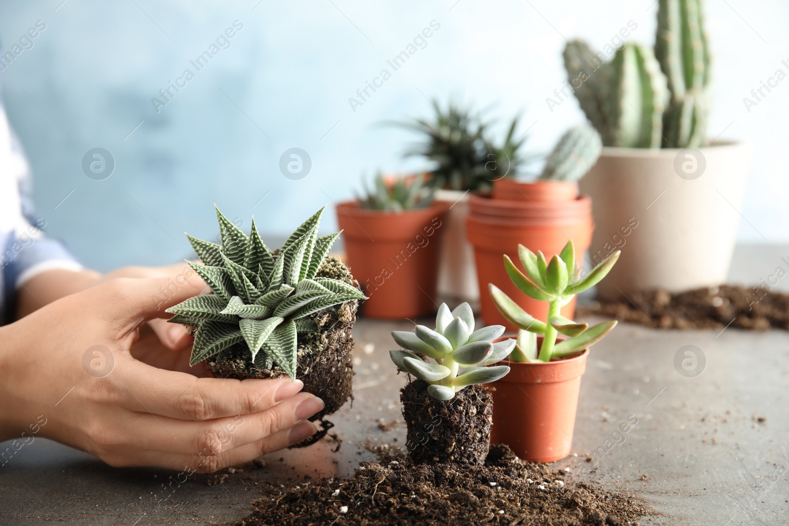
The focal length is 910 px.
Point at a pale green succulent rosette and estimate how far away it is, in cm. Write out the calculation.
Pixel: (452, 352)
Endpoints: (389, 355), (514, 347)
Size in the image = sqrt((514 - 389)^2 + (355 - 347)^2) = 125 px
Actual size: about 6.7 cm
Distance = focal length * actual size / size in the image = 910 * 6.7 / 125 = 48.8 cm
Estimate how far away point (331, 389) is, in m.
0.532
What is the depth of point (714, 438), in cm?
58.0
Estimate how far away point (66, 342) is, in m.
0.490
